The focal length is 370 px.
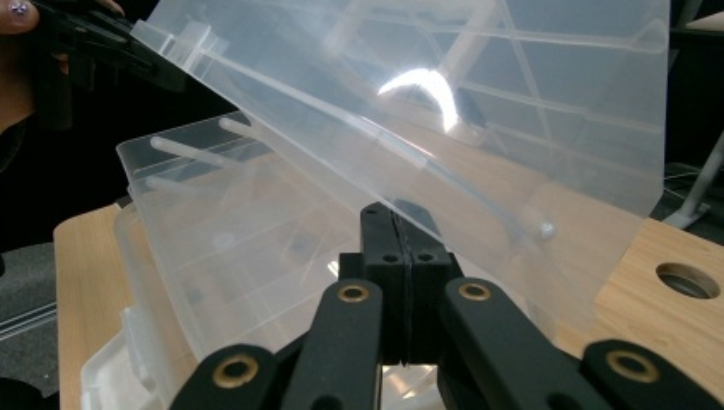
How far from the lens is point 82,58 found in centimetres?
26.9

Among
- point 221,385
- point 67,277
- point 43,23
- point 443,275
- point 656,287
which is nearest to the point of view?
point 221,385

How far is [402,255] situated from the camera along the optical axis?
0.277 ft

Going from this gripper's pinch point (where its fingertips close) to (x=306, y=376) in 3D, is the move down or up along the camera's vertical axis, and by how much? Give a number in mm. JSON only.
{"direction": "down", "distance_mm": 17}

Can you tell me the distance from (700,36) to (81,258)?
1.240 meters

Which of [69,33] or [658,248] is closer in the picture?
[69,33]

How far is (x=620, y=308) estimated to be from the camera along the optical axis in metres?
0.339

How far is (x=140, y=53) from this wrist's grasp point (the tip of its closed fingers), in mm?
256

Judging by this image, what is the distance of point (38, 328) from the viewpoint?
107.4 centimetres

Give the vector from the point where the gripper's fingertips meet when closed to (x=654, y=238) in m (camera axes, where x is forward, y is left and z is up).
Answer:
(0.305, -0.323, -0.031)

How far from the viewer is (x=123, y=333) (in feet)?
0.799

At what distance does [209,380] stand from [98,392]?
0.240 m

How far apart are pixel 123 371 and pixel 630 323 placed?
0.398m

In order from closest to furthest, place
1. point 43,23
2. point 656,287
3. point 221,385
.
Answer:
point 221,385, point 43,23, point 656,287

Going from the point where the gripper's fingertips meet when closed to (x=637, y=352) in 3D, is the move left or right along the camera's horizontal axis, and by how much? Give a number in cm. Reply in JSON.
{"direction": "right", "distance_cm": 3.2}

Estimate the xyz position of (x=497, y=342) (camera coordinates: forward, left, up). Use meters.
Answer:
(0.056, -0.021, -0.021)

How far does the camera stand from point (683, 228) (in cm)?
140.4

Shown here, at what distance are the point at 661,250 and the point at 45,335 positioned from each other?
143.2cm

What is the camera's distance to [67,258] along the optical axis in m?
0.430

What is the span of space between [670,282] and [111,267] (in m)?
0.592

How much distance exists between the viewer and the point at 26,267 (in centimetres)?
128.2

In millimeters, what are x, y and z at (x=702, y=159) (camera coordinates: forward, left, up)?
(1691, -1565, 207)

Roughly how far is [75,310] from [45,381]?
868mm

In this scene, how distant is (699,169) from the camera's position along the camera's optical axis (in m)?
1.695

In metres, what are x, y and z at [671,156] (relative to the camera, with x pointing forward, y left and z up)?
(1.761, -1.485, 0.232)

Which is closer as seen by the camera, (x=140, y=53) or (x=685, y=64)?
(x=140, y=53)

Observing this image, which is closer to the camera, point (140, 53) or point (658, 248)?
point (140, 53)
